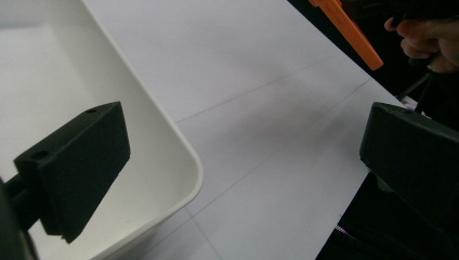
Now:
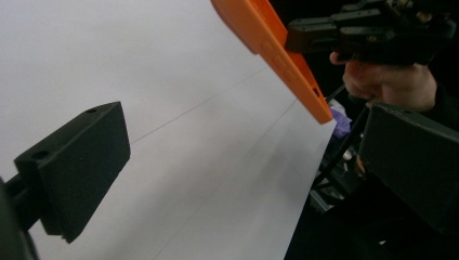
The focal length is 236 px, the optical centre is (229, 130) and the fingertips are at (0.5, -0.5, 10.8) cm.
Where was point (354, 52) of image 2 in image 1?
[404, 11]
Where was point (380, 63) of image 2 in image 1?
[430, 18]
